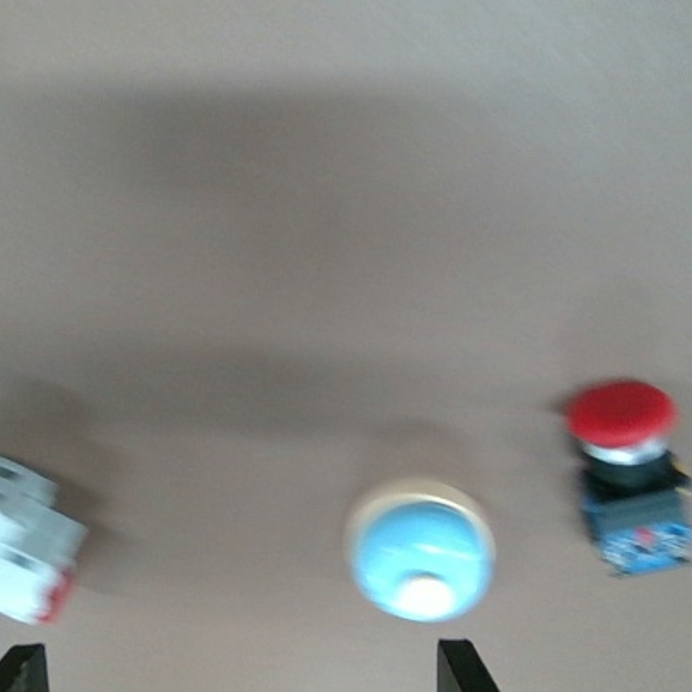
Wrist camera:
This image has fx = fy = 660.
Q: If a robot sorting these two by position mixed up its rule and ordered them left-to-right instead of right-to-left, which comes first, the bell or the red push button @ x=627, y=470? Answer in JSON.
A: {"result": "the bell"}
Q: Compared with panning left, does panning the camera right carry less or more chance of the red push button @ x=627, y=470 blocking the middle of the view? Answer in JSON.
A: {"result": "more"}
